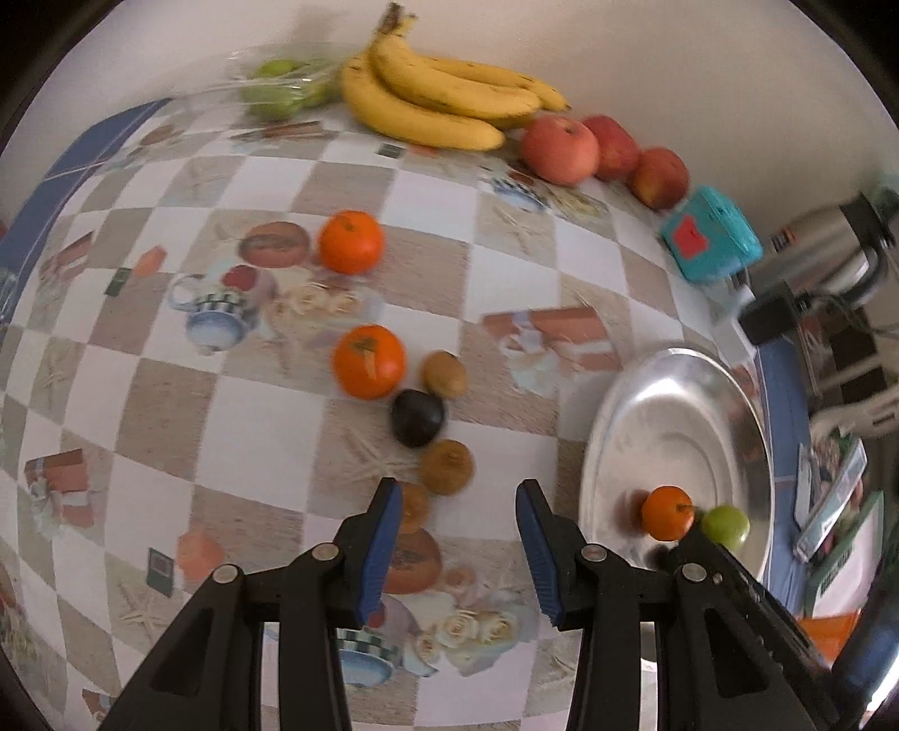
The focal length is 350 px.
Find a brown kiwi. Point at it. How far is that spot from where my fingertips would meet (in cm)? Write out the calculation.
Where the fingertips would meet: pixel (454, 486), depth ≈ 13.1 cm
Brown kiwi: pixel (446, 466), depth ≈ 15.3 cm
Ahead = object depth - fingertip depth = 15.3 - 13.1 = 2.2 cm
Right of the fingertips ≈ -0.4 cm
Down from the fingertips ≈ -0.3 cm
Total distance = √(ahead² + right² + down²) = √(2.2² + (-0.4)² + (-0.3)²) = 2.3 cm
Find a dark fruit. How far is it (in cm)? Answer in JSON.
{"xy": [418, 416], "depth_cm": 15.9}
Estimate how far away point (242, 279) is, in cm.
17.4
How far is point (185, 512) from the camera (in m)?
0.131
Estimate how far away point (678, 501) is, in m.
0.172
